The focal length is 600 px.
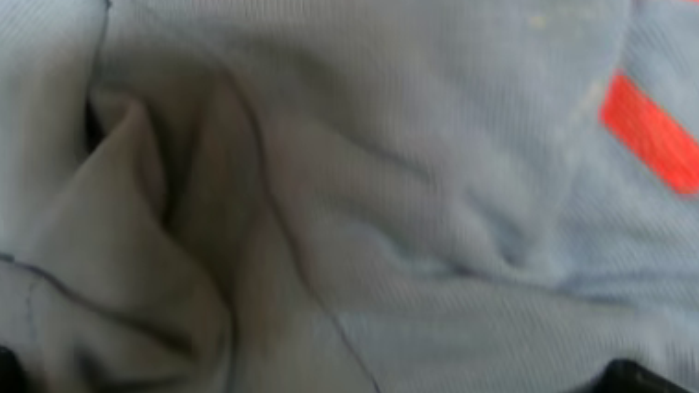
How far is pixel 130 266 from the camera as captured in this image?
91mm

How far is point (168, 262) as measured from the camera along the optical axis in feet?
0.306

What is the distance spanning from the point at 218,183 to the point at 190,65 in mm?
20

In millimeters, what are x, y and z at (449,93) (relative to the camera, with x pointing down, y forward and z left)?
(-17, 98, -16)

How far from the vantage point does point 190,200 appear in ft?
0.317

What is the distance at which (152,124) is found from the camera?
9.5 cm

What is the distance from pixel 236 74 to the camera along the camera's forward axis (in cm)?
9.6

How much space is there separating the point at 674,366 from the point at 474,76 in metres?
0.058

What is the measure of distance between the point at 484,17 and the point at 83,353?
0.082m

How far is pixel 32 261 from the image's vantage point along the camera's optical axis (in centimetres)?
9.2

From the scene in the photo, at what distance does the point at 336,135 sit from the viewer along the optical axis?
98mm

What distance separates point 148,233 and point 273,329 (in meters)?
0.025

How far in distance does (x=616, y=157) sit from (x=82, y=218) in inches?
3.40

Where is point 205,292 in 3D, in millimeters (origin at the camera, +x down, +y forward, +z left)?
(15, 95, 23)

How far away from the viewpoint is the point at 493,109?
99 mm

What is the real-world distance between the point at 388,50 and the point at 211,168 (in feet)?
0.113

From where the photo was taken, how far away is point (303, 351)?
3.89 inches

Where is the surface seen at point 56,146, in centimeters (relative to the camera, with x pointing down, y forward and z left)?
(-0.8, 9.4, 4.8)
